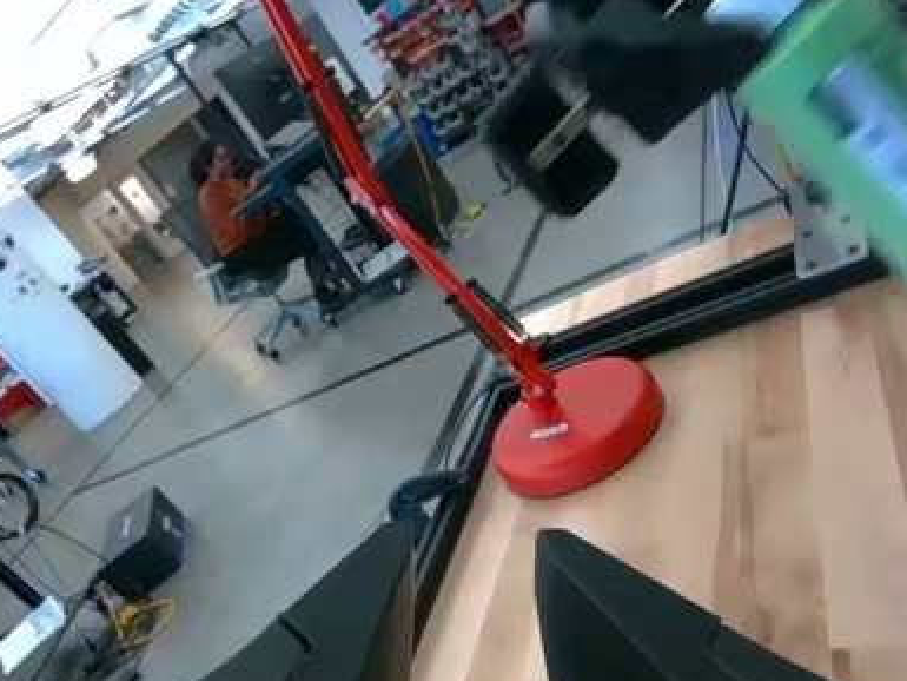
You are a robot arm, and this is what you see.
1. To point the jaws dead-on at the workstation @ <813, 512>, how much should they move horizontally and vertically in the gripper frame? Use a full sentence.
To line the gripper up with the workstation @ <813, 512> in its own frame, it should move 8.8 inches to the right and 5.5 inches down.
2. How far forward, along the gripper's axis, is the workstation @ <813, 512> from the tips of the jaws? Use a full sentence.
For the fingertips to be even with the workstation @ <813, 512>, the arm must advance 11.7 inches.
